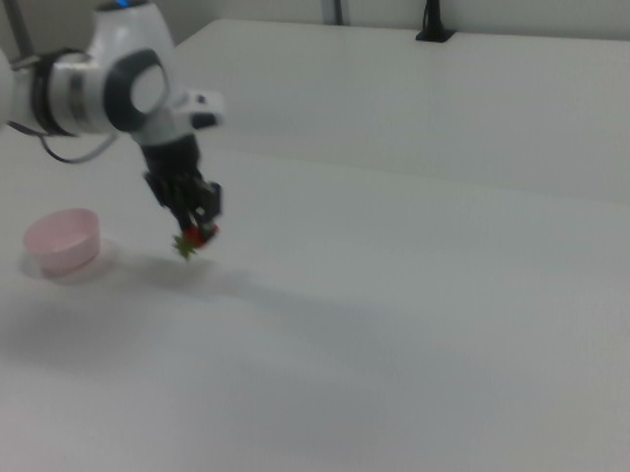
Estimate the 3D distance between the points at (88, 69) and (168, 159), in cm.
18.7
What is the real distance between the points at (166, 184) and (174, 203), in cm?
4.3
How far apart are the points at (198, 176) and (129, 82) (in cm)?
21.5
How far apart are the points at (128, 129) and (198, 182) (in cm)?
17.1
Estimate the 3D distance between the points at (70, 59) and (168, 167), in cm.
20.0
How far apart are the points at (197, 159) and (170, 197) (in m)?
0.080
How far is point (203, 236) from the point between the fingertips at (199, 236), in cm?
3.3
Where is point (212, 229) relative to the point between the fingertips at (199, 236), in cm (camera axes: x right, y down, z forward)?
2.2, -1.1, -3.2
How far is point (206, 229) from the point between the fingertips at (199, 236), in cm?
4.3
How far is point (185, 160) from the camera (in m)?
1.082
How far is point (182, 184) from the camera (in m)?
1.113
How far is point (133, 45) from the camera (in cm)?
95.7
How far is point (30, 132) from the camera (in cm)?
98.8
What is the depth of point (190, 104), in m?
1.048
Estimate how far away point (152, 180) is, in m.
1.161
